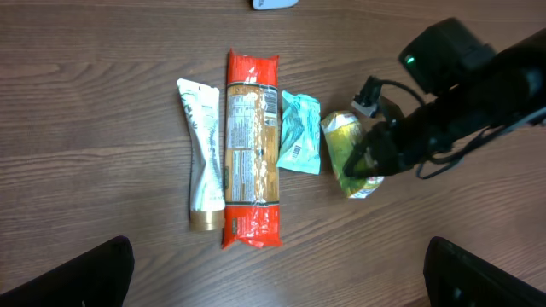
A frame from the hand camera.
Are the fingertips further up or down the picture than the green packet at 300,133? down
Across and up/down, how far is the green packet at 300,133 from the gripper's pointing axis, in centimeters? 4.3 right / 9.3 down
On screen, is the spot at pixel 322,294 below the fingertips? yes
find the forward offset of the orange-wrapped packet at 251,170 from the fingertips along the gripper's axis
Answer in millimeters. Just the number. 283
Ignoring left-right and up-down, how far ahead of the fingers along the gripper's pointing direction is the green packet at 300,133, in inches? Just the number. 13.4
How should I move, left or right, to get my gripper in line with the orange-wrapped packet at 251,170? left
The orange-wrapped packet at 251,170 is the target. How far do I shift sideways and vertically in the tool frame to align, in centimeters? 3.3 left / 12.9 down
